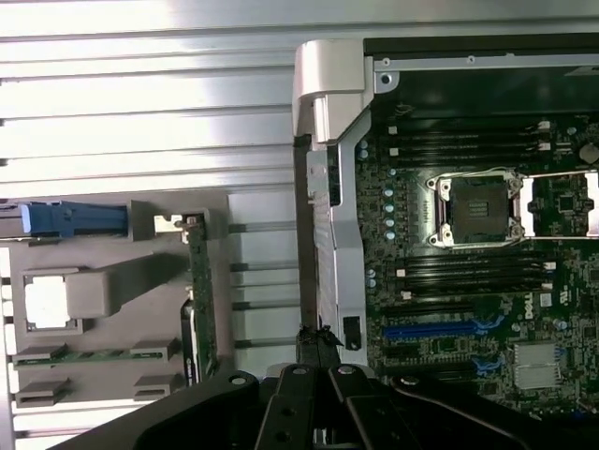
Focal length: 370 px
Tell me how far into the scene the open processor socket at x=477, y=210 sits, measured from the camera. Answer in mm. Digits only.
362
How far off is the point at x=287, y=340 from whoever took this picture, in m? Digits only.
0.382
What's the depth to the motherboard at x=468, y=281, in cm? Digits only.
36.3
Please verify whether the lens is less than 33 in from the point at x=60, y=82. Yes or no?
yes
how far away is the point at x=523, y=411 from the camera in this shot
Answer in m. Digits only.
0.374
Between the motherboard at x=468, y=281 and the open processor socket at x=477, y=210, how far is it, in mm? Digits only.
71
